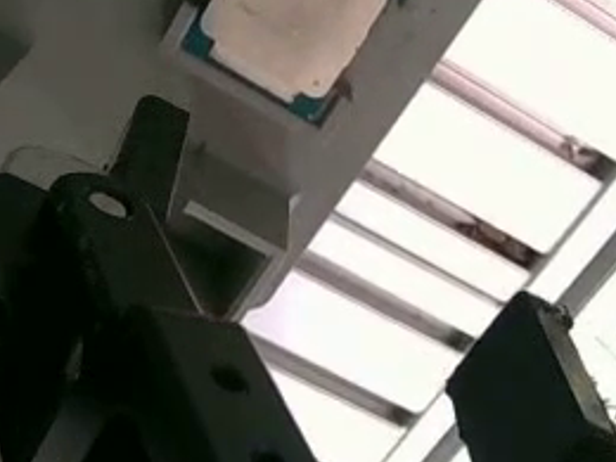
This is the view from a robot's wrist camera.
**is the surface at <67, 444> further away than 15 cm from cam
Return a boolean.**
false

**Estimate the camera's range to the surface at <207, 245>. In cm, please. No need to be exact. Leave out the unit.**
32

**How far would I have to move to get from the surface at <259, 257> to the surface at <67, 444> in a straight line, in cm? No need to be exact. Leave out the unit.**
19

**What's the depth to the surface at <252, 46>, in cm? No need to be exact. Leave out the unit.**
27

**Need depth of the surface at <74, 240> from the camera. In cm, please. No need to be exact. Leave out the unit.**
10

